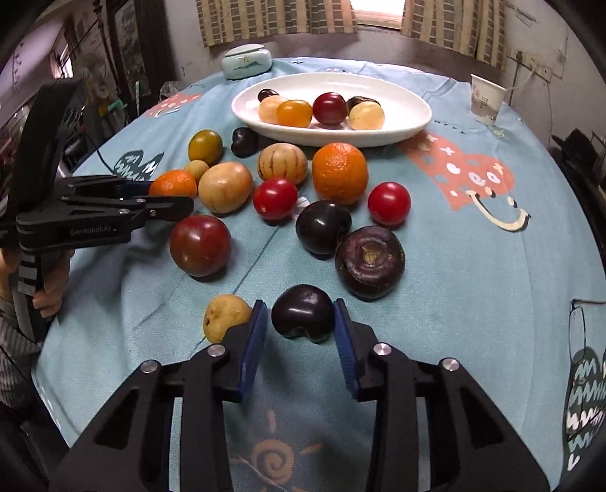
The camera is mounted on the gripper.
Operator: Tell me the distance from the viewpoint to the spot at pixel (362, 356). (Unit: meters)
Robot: About 0.076 m
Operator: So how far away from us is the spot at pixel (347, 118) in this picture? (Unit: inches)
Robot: About 9.7 in
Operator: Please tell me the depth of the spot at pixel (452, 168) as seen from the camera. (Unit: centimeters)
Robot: About 19.7 cm
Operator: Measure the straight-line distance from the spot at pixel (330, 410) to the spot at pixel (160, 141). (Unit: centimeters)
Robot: About 39.2 cm
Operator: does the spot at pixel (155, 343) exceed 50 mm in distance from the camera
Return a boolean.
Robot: True
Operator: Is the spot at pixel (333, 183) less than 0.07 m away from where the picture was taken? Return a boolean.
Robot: False
